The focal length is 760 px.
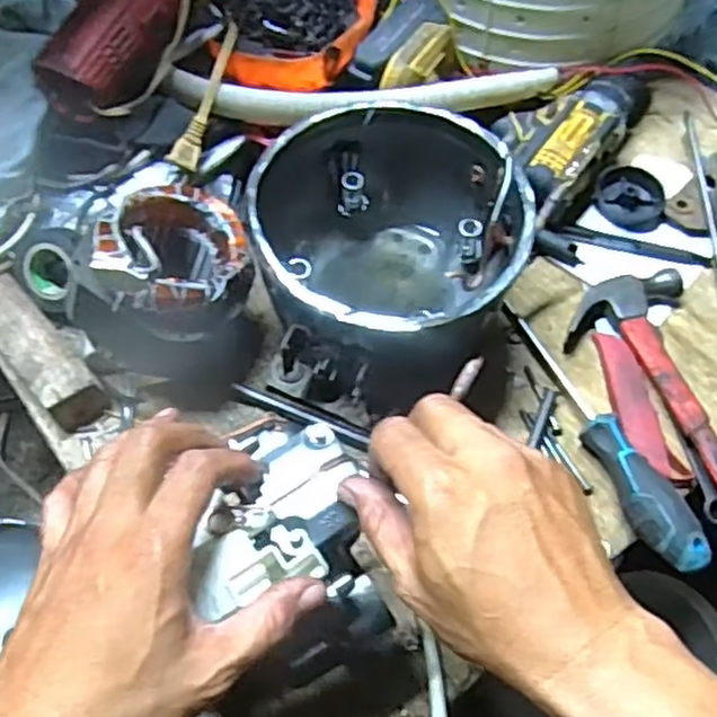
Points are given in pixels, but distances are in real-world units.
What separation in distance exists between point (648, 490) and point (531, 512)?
0.217 metres

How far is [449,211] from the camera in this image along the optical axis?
59.7 centimetres

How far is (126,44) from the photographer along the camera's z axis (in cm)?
56.7

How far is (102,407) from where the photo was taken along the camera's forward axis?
0.547 metres

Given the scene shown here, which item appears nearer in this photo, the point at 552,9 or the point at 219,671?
the point at 219,671

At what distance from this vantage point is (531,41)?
26.34 inches

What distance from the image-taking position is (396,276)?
1.942ft

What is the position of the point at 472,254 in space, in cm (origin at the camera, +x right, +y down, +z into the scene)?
(8.5, -7.7, 56.5)

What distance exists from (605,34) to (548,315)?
0.262m

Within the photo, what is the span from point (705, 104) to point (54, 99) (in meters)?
0.554

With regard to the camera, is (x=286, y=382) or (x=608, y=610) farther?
(x=286, y=382)

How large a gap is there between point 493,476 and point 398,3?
510mm

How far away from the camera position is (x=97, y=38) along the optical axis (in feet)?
1.816

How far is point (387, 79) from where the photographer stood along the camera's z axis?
2.064ft

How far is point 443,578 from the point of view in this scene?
0.974ft

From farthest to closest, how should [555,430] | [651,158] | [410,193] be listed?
[651,158]
[410,193]
[555,430]

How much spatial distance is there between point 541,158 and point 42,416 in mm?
421

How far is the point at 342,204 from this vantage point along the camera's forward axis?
572 millimetres

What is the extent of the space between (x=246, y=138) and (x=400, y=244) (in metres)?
0.152

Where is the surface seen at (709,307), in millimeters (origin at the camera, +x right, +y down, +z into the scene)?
(271, -40, 589)

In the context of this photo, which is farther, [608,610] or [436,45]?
[436,45]

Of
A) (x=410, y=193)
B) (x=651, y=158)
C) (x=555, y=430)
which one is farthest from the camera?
(x=651, y=158)

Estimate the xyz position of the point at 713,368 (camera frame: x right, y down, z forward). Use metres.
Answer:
(0.263, 0.007, 0.565)
